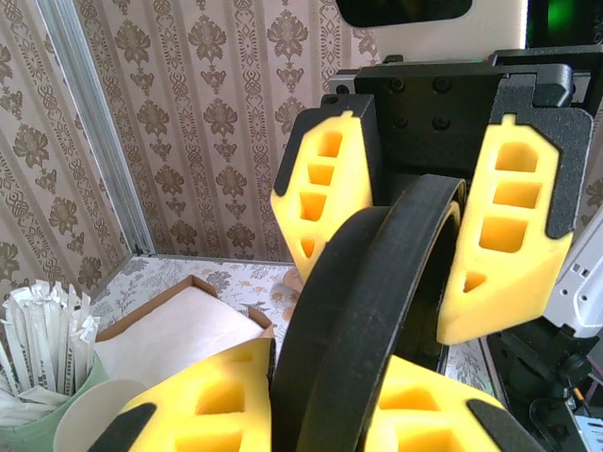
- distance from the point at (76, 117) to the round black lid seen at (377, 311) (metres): 0.816
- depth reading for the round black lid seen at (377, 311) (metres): 0.057
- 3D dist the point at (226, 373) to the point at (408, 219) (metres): 0.047
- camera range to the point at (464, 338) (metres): 0.098
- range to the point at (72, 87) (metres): 0.679
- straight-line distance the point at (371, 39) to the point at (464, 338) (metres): 0.594
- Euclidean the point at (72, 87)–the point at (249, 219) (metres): 0.420
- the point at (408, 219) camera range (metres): 0.064
